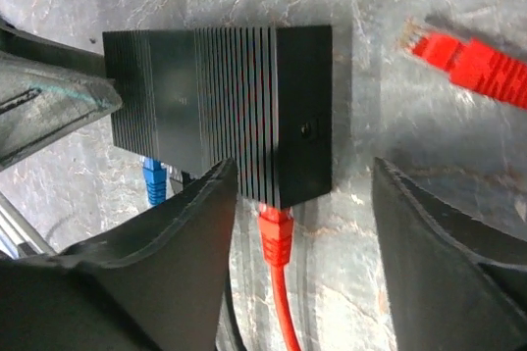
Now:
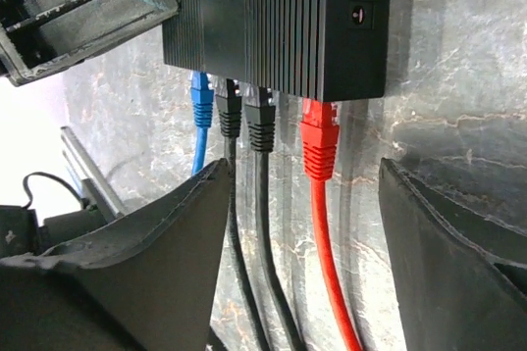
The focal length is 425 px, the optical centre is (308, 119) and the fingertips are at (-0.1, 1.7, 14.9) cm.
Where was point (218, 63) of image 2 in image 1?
[172, 149]
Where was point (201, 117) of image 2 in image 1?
[155, 195]
